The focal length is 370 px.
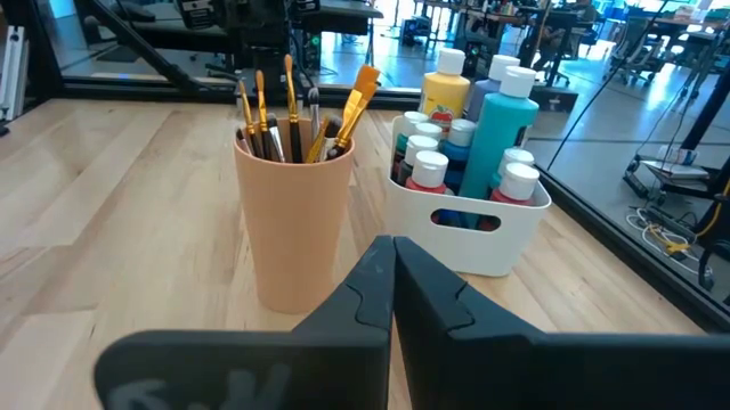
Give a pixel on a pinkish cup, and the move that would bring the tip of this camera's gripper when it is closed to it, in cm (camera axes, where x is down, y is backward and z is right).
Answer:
[294,222], offset (-0.9, -12.2, -5.2)

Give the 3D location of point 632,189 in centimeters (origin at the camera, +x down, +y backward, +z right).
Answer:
(-12.3, -258.0, 191.0)

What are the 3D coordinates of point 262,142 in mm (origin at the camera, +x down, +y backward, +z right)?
(-43, -250, -67)

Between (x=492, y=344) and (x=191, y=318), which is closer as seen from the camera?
(x=492, y=344)

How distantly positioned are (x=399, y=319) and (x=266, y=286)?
200 mm

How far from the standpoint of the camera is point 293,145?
26.2 centimetres

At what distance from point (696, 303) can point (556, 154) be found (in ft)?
10.022

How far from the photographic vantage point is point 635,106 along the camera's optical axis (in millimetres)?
4590

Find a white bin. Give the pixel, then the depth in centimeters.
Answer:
(479, 232), 30.9 centimeters

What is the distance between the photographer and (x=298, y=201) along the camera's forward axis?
22.2 centimetres

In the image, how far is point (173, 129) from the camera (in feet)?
1.823

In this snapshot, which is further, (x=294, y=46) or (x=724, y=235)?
(x=724, y=235)

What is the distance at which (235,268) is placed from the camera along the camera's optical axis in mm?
318

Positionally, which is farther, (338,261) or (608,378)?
(338,261)

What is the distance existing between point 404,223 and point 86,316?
0.248 meters

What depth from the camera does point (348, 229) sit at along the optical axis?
0.381m

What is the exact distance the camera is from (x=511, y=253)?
32.1 centimetres

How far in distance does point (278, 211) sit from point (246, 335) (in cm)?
19.5

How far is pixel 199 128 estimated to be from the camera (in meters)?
0.569
